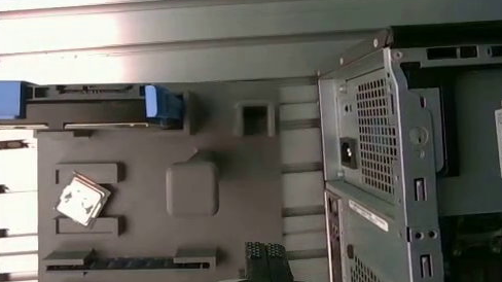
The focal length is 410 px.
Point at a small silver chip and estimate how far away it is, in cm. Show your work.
Position in the image: (79, 200)
Endpoints: (64, 189), (101, 211)
Span in pixels = sqrt((101 - 64)**2 + (211 - 189)**2) = 43 px
True span ~ 3.7 cm
Distance = focal length * true span / span in pixels = 410 * 3.7 / 43 = 35.3 cm
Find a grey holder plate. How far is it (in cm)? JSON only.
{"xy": [216, 138], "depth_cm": 36.9}
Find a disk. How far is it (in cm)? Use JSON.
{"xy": [82, 107], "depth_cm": 21.8}
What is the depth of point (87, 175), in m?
0.355
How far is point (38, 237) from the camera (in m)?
0.360
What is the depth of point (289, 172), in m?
0.375
